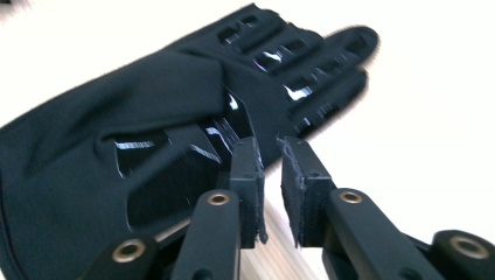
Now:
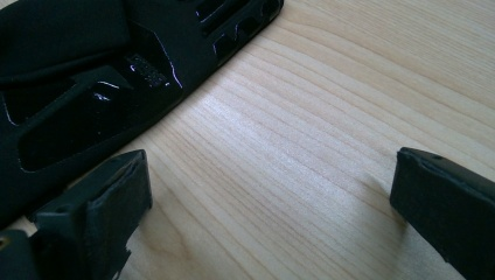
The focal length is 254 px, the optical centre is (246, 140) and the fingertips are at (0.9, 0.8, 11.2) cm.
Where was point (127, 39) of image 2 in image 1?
[220, 107]
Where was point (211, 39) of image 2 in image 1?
[294, 120]
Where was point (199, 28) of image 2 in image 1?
[285, 107]
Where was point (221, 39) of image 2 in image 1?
[302, 122]
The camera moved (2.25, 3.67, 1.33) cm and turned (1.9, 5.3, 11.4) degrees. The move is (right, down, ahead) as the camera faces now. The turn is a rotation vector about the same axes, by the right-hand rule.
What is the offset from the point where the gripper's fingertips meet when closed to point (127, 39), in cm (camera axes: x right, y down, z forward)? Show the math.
In image 1: (220, 107)
Lens distortion: small
Corrected for the turn = (220, 107) rotated by (-1.9, -5.3, -11.4) degrees = (191, 123)
Disparity in y = 123 - 39 = 84 px
Pixels from centre = 123 - 140 = -17 px
Depth = (focal length × move down - pixels from centre × move ahead) / disparity = (254 × 3.67 - (-17) × 1.33) / 84 = (932.18 - (-22.61)) / 84 = 954.79 / 84 = 11.4 cm
Right of the camera = (x - centre x) × depth / focal length = (127 - 246) × 11.4 / 254 = -5.3 cm
Down from the camera = (y - centre y) × depth / focal length = (39 - 140) × 11.4 / 254 = -4.5 cm
Offset = (right, down, depth) - fingertips = (-5.3, -4.5, 11.4) - (0.9, 0.8, 11.2) = (-6.2, -5.3, 0.2) cm
If I closed now, would that point be between the fingertips? no
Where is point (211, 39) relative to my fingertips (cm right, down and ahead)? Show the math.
In image 1: (294, 120)
Lens distortion: small
Corrected for the turn = (294, 120) rotated by (-1.9, -5.3, -11.4) degrees = (266, 122)
Disparity in y = 122 - 39 = 83 px
Pixels from centre = 122 - 140 = -18 px
Depth = (focal length × move down - pixels from centre × move ahead) / disparity = (254 × 3.67 - (-18) × 1.33) / 83 = (932.18 - (-23.94)) / 83 = 956.12 / 83 = 11.5 cm
Right of the camera = (x - centre x) × depth / focal length = (211 - 246) × 11.5 / 254 = -1.6 cm
Down from the camera = (y - centre y) × depth / focal length = (39 - 140) × 11.5 / 254 = -4.6 cm
Offset = (right, down, depth) - fingertips = (-1.6, -4.6, 11.5) - (0.9, 0.8, 11.2) = (-2.5, -5.4, 0.3) cm
If I closed now, would that point be between the fingertips? no
